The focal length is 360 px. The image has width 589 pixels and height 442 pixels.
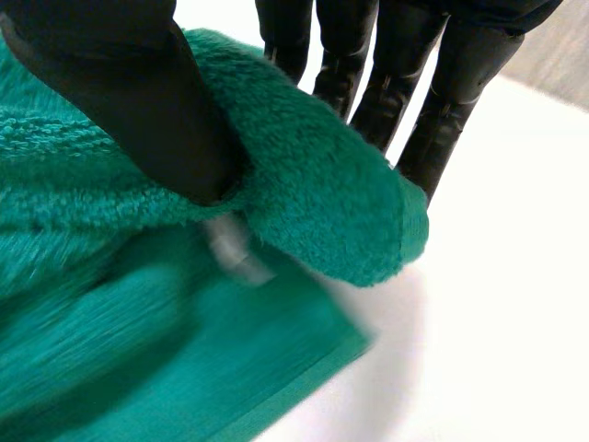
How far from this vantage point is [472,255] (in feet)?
0.679

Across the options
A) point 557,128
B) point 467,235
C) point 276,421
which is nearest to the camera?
point 276,421

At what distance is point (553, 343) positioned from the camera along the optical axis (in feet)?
0.555

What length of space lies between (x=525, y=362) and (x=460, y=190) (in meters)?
0.133

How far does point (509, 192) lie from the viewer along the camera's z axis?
268mm

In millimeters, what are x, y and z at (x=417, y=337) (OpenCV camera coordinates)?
(56, 53, 160)

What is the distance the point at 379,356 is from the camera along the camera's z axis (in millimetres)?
150

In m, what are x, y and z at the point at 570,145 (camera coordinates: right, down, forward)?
(0.287, -0.074, 0.369)

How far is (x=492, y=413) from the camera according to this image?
0.458 feet

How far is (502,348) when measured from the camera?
0.532 feet

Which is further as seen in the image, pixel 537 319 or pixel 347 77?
pixel 537 319

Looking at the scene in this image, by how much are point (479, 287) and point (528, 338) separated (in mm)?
31

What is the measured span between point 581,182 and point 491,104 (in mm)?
161

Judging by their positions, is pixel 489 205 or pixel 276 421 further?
pixel 489 205

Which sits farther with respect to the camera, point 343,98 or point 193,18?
point 193,18

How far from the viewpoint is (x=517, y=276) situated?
200mm

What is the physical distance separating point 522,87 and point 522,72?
0.077 feet

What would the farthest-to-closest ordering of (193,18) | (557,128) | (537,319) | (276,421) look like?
1. (193,18)
2. (557,128)
3. (537,319)
4. (276,421)

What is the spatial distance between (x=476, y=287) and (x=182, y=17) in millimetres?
501

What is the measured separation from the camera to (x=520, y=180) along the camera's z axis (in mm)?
288

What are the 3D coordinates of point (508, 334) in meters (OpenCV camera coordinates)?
(0.102, 0.055, 0.169)

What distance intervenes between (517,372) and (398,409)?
6.1cm

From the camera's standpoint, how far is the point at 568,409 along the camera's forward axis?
0.146 meters
